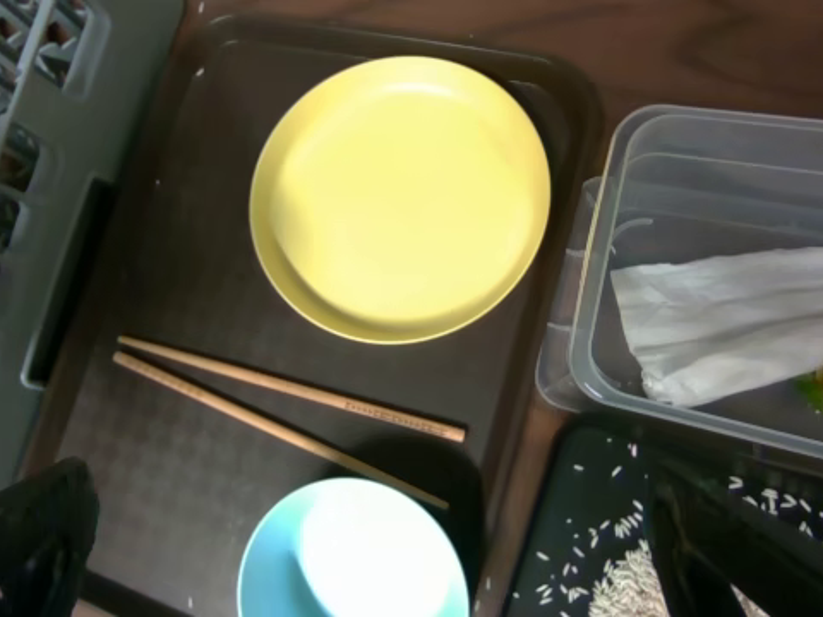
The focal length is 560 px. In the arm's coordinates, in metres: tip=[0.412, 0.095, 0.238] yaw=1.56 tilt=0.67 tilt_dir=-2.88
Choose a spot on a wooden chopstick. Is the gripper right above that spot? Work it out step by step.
Wooden chopstick: pixel (431, 427)
Going straight down, the gripper lands at: (451, 451)
Error right in the picture ≈ -0.011 m
Error up in the picture ≈ 0.014 m
Picture right, in the arm's axes = (cos(yaw), sin(yaw)) = (cos(1.56), sin(1.56)) = (0.011, 1.000)
Picture up, in the arm's axes = (-sin(yaw), cos(yaw)) = (-1.000, 0.011)
Move = error right * picture right + error up * picture up = -0.011 * (0.011, 1.000) + 0.014 * (-1.000, 0.011) = (-0.014, -0.011) m
Goal = tip + move = (0.412, 0.095) + (-0.014, -0.011) = (0.398, 0.084) m
Length of the move = sqrt((-0.014)^2 + (-0.011)^2) = 0.018 m
Lined up (within 0.02 m)? 0.018 < 0.02, so yes
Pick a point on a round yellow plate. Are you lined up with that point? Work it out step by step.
Round yellow plate: pixel (400, 189)
Going straight down, the gripper lands at: (451, 451)
Error right in the picture ≈ -0.028 m
Error up in the picture ≈ 0.165 m
Picture right, in the arm's axes = (cos(yaw), sin(yaw)) = (cos(1.56), sin(1.56)) = (0.011, 1.000)
Picture up, in the arm's axes = (-sin(yaw), cos(yaw)) = (-1.000, 0.011)
Move = error right * picture right + error up * picture up = -0.028 * (0.011, 1.000) + 0.165 * (-1.000, 0.011) = (-0.165, -0.026) m
Goal = tip + move = (0.412, 0.095) + (-0.165, -0.026) = (0.247, 0.069) m
Length of the move = sqrt((-0.165)^2 + (-0.026)^2) = 0.167 m
Lined up (within 0.02 m)? 0.167 >= 0.02, so no
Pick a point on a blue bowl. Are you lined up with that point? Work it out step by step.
Blue bowl: pixel (306, 580)
Going straight down, the gripper lands at: (451, 451)
Error right in the picture ≈ -0.086 m
Error up in the picture ≈ -0.074 m
Picture right, in the arm's axes = (cos(yaw), sin(yaw)) = (cos(1.56), sin(1.56)) = (0.011, 1.000)
Picture up, in the arm's axes = (-sin(yaw), cos(yaw)) = (-1.000, 0.011)
Move = error right * picture right + error up * picture up = -0.086 * (0.011, 1.000) + (-0.074) * (-1.000, 0.011) = (0.073, -0.087) m
Goal = tip + move = (0.412, 0.095) + (0.073, -0.087) = (0.485, 0.008) m
Length of the move = sqrt(0.073^2 + (-0.087)^2) = 0.114 m
Lined up (within 0.02 m)? 0.114 >= 0.02, so no
